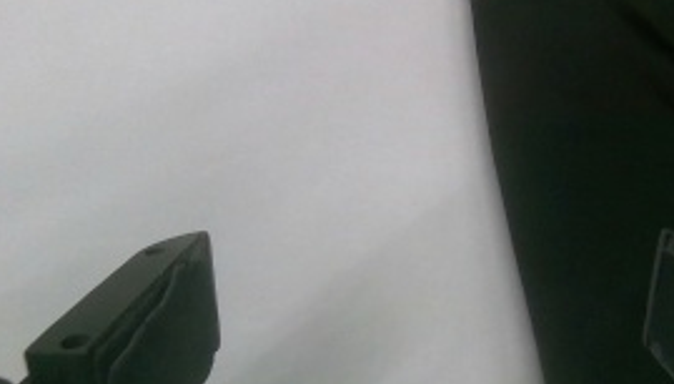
depth of the spot at [592, 237]
Report lengths in inches. Format: JSON -> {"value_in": 6.2}
Is it the spot at [622, 91] or the spot at [602, 375] that's closer to the camera? Format: JSON -> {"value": "spot at [602, 375]"}
I'd like the distance from the camera to the spot at [369, 139]. Report lengths in inches. Format: JSON -> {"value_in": 7.1}
Which is further into the scene, the spot at [369, 146] or the spot at [412, 322]? Format: JSON -> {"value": "spot at [369, 146]"}
At what distance from the camera does the spot at [68, 224] appear? Report lengths in inches. Format: JSON -> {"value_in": 6.1}
How far from the spot at [602, 375] is the spot at [622, 91]? Report lengths in inches. Format: JSON -> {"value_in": 4.1}
Can you estimate how far the spot at [68, 224] is from the spot at [369, 139]? Report lengths in inches. Format: JSON -> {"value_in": 3.6}
